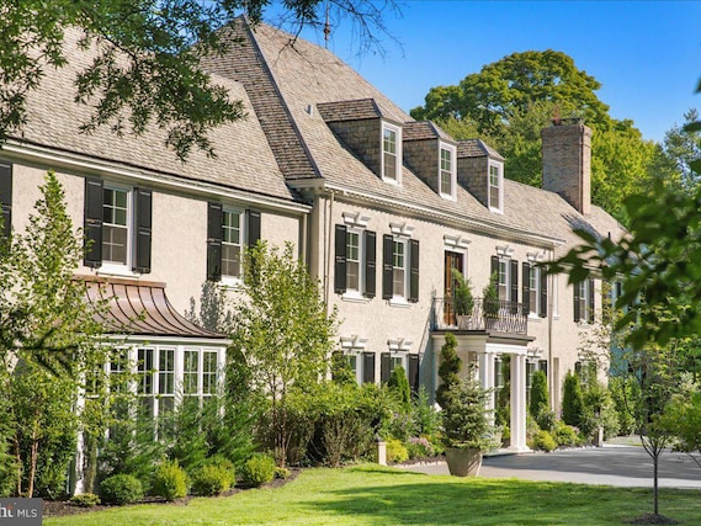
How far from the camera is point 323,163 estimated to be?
89.9 ft

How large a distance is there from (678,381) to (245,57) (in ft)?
47.9

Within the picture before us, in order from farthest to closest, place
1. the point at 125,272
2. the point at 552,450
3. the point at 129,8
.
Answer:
the point at 552,450 > the point at 125,272 > the point at 129,8

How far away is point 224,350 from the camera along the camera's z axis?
22.4 m

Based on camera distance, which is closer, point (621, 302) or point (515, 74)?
point (621, 302)

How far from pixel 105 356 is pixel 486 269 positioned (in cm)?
1899

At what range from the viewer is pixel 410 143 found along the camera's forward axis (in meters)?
32.3

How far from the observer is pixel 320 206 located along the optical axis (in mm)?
26735

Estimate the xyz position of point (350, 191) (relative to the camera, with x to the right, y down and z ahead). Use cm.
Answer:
(0, -164, 2725)

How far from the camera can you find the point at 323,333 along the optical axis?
23.8 metres

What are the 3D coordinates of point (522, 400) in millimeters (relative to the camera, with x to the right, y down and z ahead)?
(4819, 3855, 33216)

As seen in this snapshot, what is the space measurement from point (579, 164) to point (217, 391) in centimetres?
2671

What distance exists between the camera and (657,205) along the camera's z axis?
2.98 m

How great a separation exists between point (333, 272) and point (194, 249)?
4.53 m

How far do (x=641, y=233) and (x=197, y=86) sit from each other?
877cm

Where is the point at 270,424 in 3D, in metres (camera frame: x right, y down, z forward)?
(-1.61, 3.24, 23.89)

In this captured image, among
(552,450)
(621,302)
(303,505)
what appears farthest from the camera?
(552,450)

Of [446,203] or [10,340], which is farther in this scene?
[446,203]

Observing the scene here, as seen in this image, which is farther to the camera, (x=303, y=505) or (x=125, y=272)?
(x=125, y=272)

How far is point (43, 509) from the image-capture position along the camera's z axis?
17284 mm

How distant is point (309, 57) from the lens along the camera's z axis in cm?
3409

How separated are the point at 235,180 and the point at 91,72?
12.7 meters

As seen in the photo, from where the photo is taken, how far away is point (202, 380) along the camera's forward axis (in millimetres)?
21783
